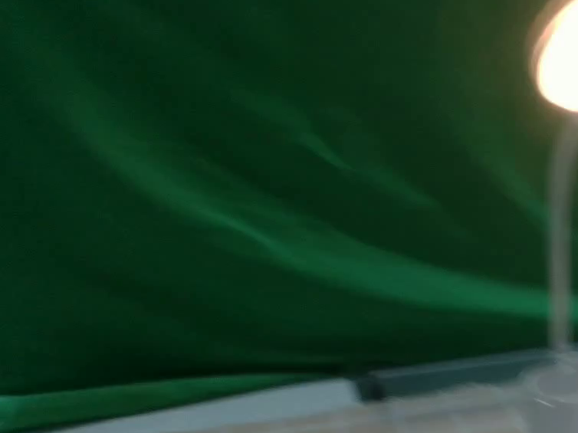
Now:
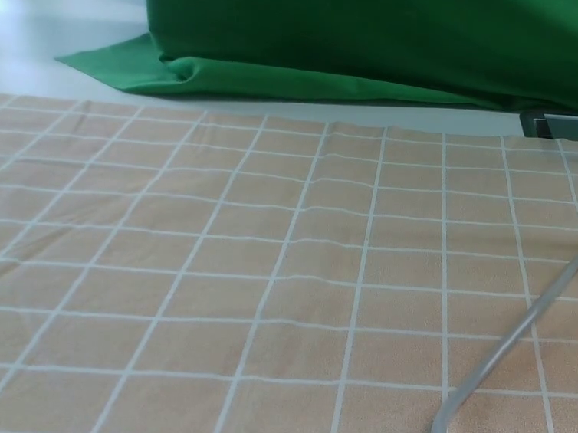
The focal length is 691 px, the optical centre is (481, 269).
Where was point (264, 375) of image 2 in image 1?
out of view
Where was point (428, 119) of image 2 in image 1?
[261, 406]
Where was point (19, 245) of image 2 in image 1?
out of view
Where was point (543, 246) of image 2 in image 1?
out of view
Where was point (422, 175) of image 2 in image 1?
out of view
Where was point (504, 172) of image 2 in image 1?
out of view
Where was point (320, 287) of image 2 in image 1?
out of view
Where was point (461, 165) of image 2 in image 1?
out of view
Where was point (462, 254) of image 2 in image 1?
out of view
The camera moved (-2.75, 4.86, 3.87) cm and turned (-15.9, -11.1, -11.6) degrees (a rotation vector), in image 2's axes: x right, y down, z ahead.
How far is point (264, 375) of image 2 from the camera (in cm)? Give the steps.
Same point in image 1: out of view, so can't triangulate
Depth by eye ~ 32.8 cm
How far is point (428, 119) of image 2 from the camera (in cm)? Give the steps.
Same point in image 1: (261, 406)
Lens distortion: small
Corrected for the turn = (261, 406) rotated by (15.9, 11.1, 11.6) degrees = (400, 180)
Parallax in y = 180 - 119 = 61 px
Pixels from centre = 180 - 269 = -89 px
Depth = (focal length * move down - pixels from centre * move ahead) / parallax = (691 * 4.86 - (-89) * 3.87) / 61 = (3358.26 - (-344.43)) / 61 = 3702.69 / 61 = 60.7 cm
